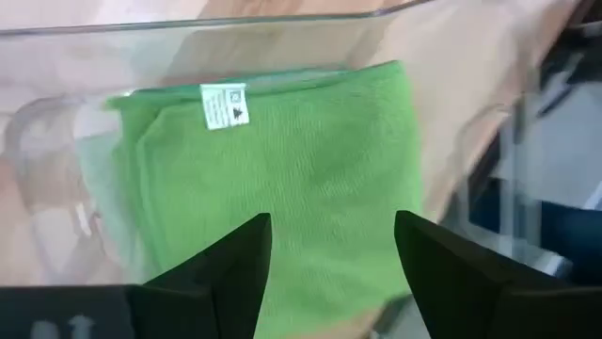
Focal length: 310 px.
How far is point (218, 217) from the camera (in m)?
0.185
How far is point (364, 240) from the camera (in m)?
0.217
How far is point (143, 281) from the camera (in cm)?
19.5
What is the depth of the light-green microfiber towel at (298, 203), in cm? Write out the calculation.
Physical size: about 19.6 cm
Edges: (136, 222), (420, 190)
Size in pixels = sqrt((420 - 136)^2 + (222 - 190)^2) = 286 px
Depth = focal length * physical size / size in pixels = 310 * 19.6 / 286 = 21.2 cm
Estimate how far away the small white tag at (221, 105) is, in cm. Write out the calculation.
Physical size: about 2.4 cm
Edges: (203, 107), (245, 103)
Size in pixels = sqrt((245 - 203)^2 + (107 - 103)^2) = 42 px
Depth = focal length * physical size / size in pixels = 310 * 2.4 / 42 = 17.7 cm
